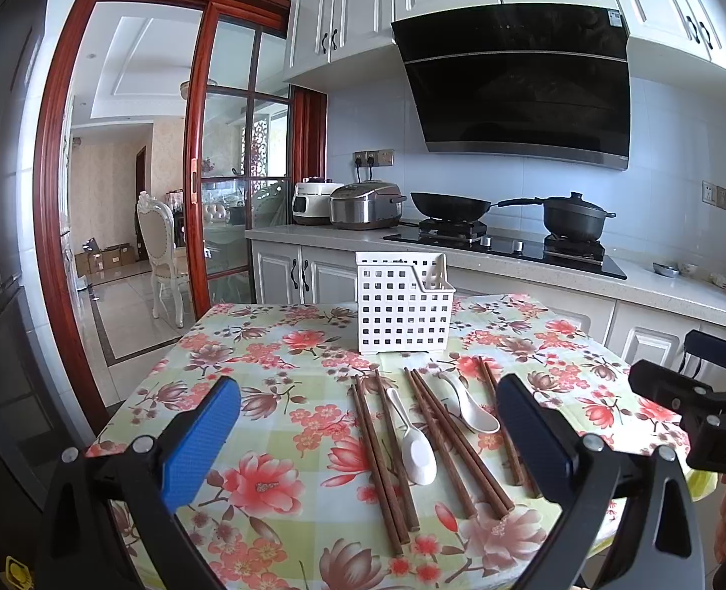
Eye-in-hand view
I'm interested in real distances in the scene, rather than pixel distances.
A straight line from point x=437, y=447 to point x=607, y=161 would be 124cm long.
Relative to the camera, point x=612, y=262 sits at a depth of 78cm.
Measured from the camera, point x=309, y=266 is 124cm away.
Comparing point x=437, y=447 with point x=504, y=147, the nearer to the camera is point x=437, y=447.
The depth of point x=607, y=161 is 84cm.
